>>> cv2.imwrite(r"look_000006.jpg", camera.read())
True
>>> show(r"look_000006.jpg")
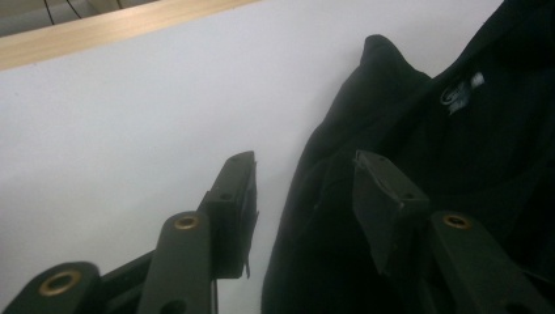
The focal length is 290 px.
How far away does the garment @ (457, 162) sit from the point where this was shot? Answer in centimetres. ~16.9cm
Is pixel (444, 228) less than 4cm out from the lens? no
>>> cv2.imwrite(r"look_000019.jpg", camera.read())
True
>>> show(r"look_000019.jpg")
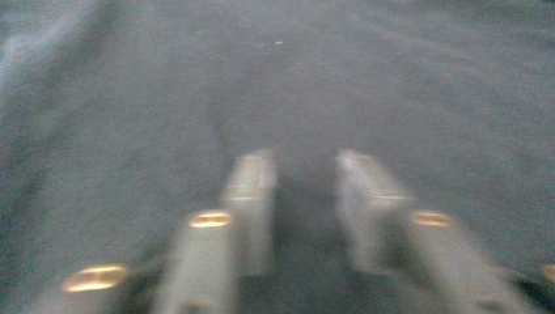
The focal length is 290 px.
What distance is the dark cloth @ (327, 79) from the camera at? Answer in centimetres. ~16.3cm
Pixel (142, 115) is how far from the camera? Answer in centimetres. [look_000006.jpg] ~22.3cm
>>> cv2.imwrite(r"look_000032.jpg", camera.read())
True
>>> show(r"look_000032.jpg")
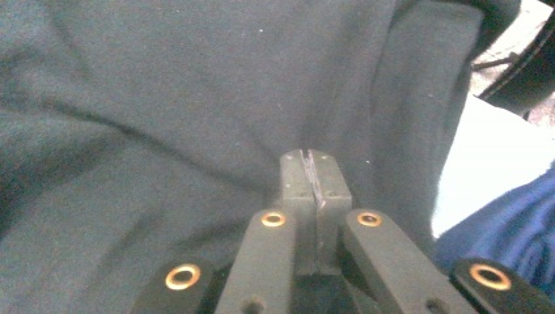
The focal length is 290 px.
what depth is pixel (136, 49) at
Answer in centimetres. ~15.8cm
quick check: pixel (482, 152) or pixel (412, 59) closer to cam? pixel (412, 59)
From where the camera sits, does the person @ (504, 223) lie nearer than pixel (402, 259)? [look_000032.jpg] no
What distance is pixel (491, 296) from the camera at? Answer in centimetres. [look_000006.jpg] ~4.8cm
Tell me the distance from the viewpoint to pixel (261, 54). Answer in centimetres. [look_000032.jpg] ~16.6cm
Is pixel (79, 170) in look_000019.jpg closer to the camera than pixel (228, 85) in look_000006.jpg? yes
